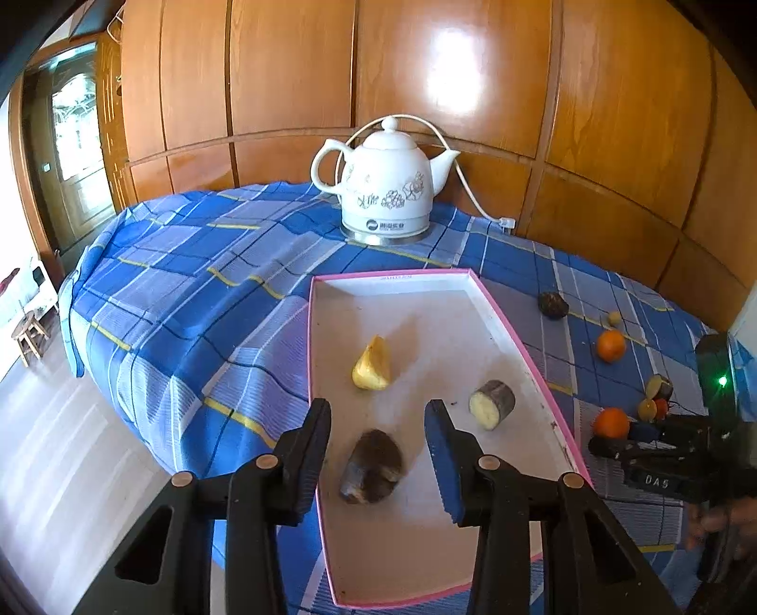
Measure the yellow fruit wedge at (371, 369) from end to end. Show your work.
True size ~ 4.0 cm
Endpoints: (371, 339), (371, 390)
Size in pixels = 390 - 339 = 51 px
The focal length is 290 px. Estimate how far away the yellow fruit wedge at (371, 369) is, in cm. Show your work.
Distance = focal length * true size / size in pixels = 290 * 4.0 / 51 = 22.7 cm
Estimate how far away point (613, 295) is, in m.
0.391
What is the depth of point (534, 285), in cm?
37.8
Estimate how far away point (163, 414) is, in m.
0.208
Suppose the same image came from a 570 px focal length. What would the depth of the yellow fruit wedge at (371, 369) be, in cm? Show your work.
Distance = focal length * true size / size in pixels = 570 * 4.0 / 51 = 44.7 cm
